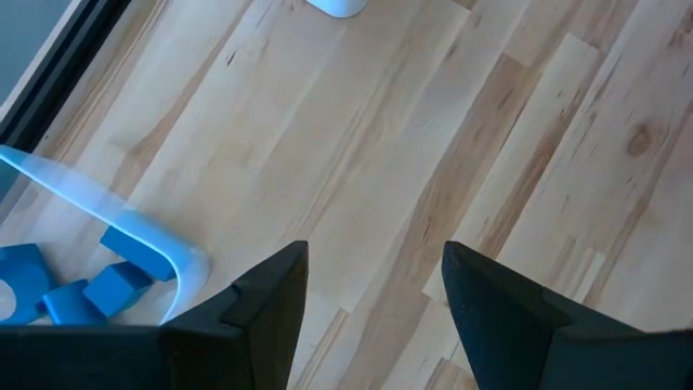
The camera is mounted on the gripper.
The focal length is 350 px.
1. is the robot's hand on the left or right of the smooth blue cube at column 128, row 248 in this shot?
Right.
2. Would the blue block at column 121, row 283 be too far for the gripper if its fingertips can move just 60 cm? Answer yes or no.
No.
